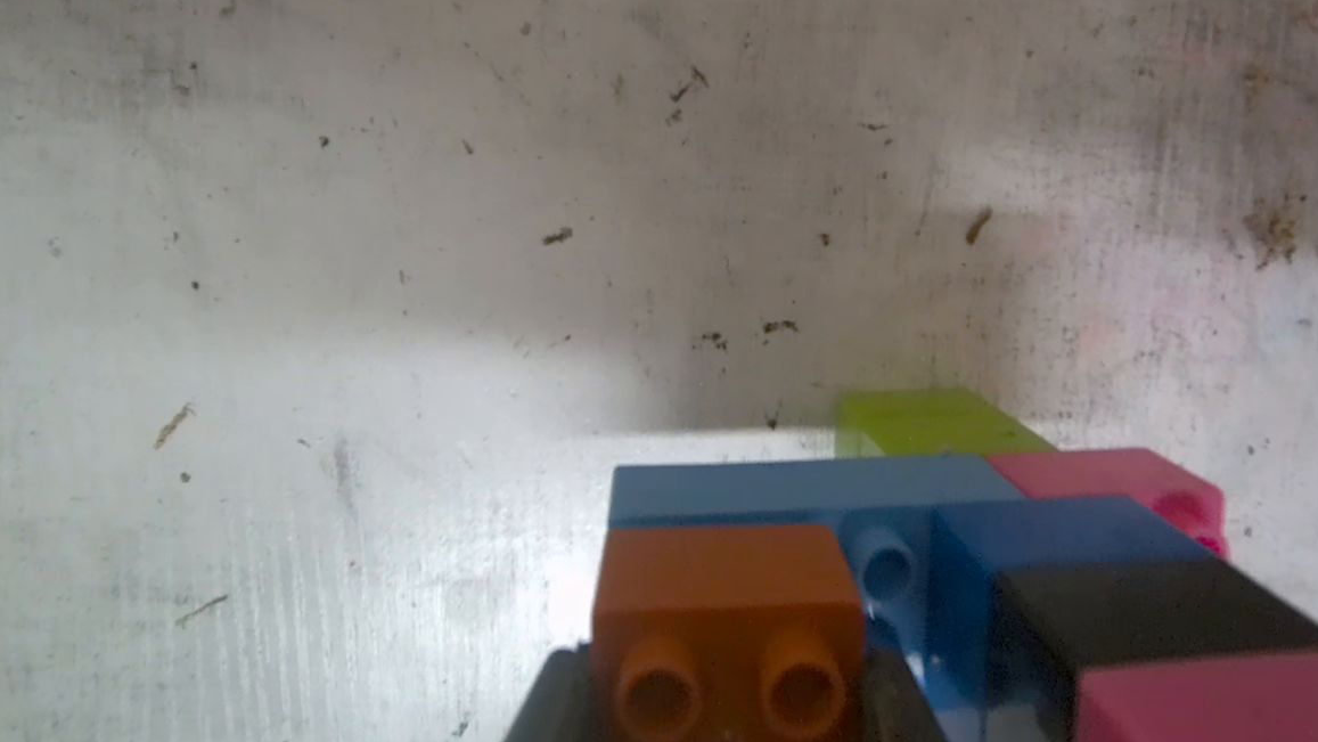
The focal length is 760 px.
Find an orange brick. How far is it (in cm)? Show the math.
Position in the image: (725, 714)
Opposite edges: (602, 705), (854, 702)
Apparent size = √((854 − 602)² + (705 − 702)²) = 252 px
True size ≈ 2.8 cm
Distance = focal length × true size / apparent size = 760 × 2.8 / 252 = 8.4 cm
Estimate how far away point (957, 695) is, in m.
0.110
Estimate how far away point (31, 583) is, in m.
0.156
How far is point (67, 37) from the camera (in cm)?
14.6
